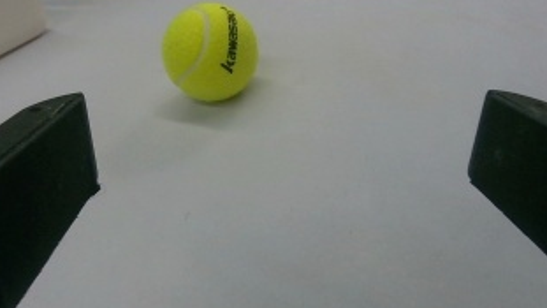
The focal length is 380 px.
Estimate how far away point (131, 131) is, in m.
0.264
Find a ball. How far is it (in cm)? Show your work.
Position in the image: (210, 51)
Edges: (210, 4), (210, 101)
Apparent size = 101 − 4 = 97 px
True size ≈ 6.3 cm
Depth = focal length × true size ÷ apparent size = 380 × 6.3 ÷ 97 = 24.7 cm
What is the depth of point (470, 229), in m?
0.154
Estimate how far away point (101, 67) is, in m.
0.371
